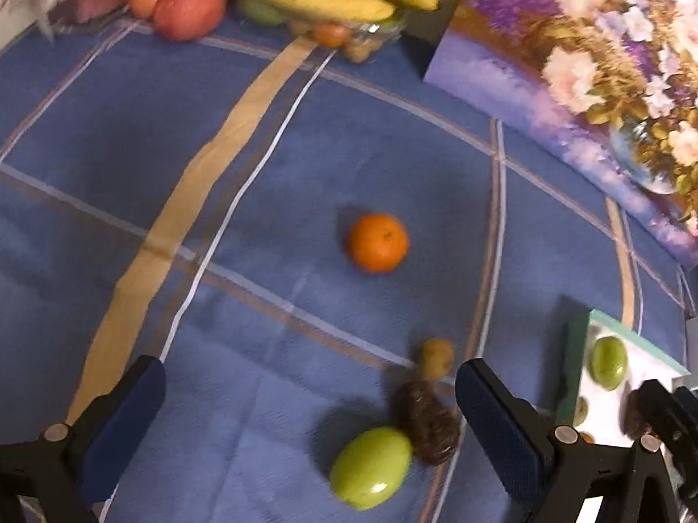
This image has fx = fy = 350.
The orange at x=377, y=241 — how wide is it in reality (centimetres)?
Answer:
I'd say 4.3 centimeters.
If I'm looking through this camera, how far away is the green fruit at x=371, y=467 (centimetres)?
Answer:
Estimated at 15.6 centimeters.
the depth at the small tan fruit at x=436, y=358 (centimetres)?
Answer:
It's 20.0 centimeters away.
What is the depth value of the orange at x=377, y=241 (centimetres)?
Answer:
The camera is 21.4 centimeters from the orange at x=377, y=241.
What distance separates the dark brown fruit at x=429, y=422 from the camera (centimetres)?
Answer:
Roughly 17.5 centimeters.
